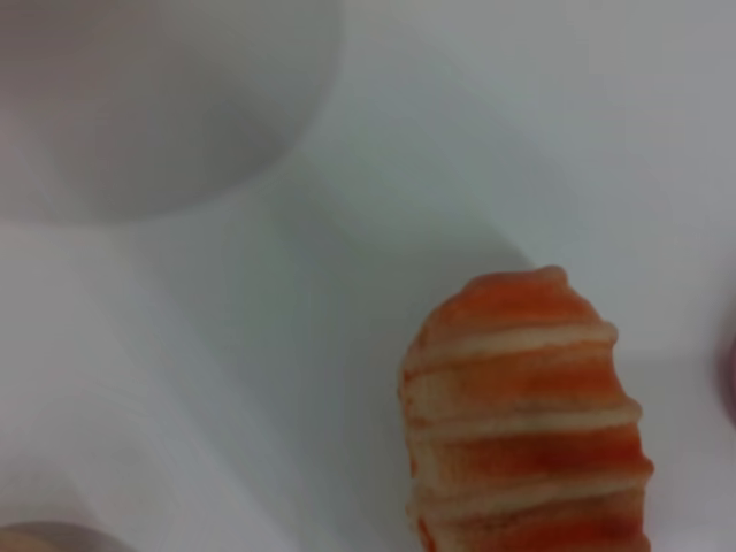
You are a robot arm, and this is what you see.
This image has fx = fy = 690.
Operator: Let me know the depth of the spot at (654,407).
A: 367 mm
B: 1069 mm
C: 215 mm
D: 626 mm
Robot: C: 215 mm
Operator: In three-dimensional space, how far apart are the spot at (654,407) and the spot at (688,535)?
A: 80 mm
B: 38 mm
Robot: B: 38 mm
Operator: How far is the spot at (688,535) from where the picture was taken?
A: 336 mm
B: 209 mm
C: 541 mm
Robot: B: 209 mm
Operator: How much distance lies between the spot at (718,474) and the spot at (82,495), point to point?
A: 398 mm
B: 183 mm
Robot: B: 183 mm
Operator: is the spot at (82,495) closer than 100 mm to the camera
A: No
B: Yes
Robot: A: No
Operator: How far back from the lens is the spot at (656,365)?
A: 216 mm
B: 111 mm
Robot: A: 216 mm
Operator: distance from camera to the spot at (691,303)?
A: 51 mm
B: 24 mm
C: 106 mm
D: 221 mm
Robot: D: 221 mm
